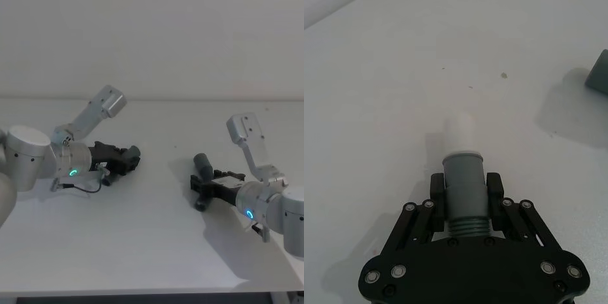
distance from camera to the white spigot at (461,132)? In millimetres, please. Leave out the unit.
153

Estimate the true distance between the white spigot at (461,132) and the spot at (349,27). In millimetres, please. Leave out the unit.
133

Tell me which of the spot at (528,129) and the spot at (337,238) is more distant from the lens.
spot at (528,129)

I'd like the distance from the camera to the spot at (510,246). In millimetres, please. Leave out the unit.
103

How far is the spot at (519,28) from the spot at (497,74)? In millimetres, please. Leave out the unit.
55

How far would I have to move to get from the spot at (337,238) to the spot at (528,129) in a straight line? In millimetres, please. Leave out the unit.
130

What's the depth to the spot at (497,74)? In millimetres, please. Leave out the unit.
184

